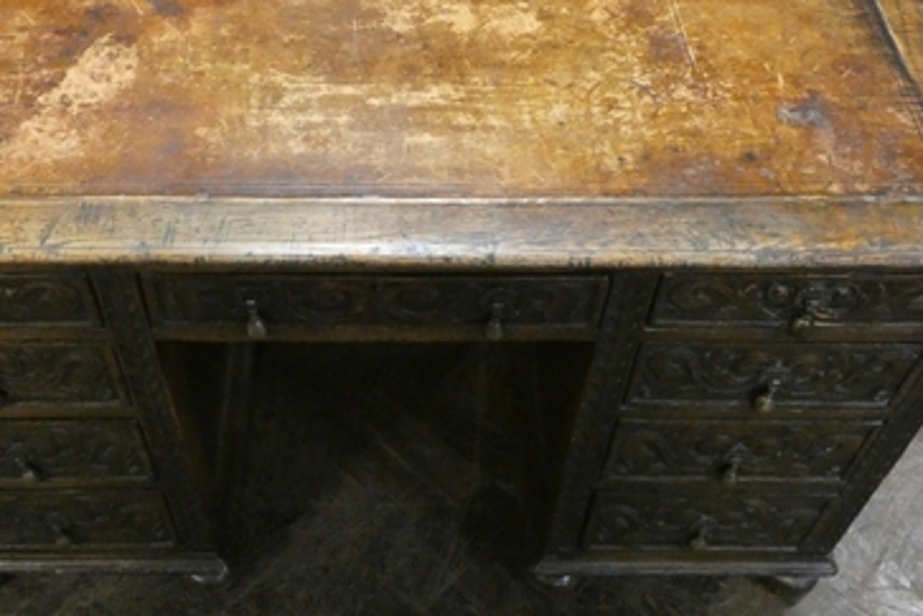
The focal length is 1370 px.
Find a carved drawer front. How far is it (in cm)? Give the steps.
Position in the image: (375, 306)
Endpoints: (151, 301), (603, 301)
Apparent size = 603 − 151 = 452 px
Physical size ≈ 41.3 cm
Distance from the camera = focal length × physical size / apparent size = 1370 × 41.3 / 452 = 125.2 cm
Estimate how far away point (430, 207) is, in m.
1.20
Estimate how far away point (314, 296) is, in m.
1.24
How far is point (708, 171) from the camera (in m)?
1.22
